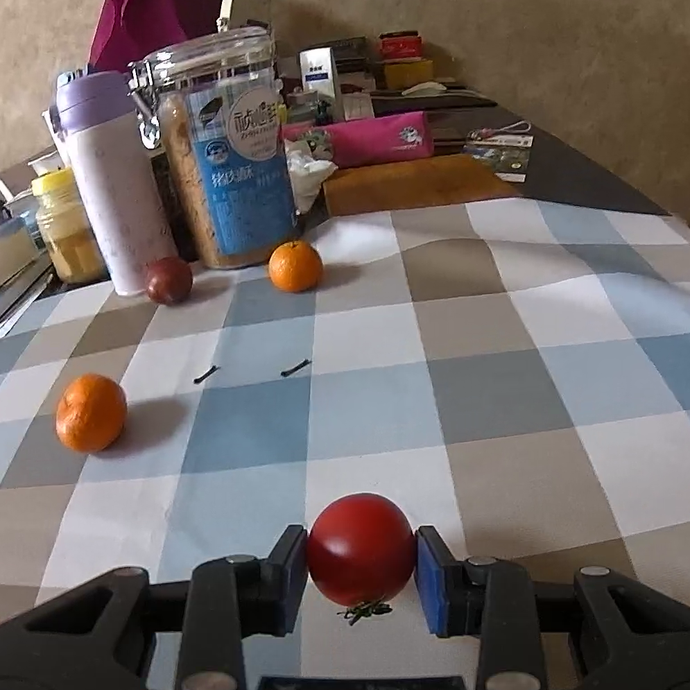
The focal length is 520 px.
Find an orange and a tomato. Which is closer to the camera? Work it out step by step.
Orange: pixel (91, 415), depth ~ 23.8 cm
Tomato: pixel (360, 549), depth ~ 12.5 cm
Depths: 12.5 < 23.8
Answer: tomato
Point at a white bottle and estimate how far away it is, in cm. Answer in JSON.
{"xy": [109, 161], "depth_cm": 32.2}
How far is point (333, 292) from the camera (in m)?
0.348
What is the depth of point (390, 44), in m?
1.091
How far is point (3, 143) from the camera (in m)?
1.206
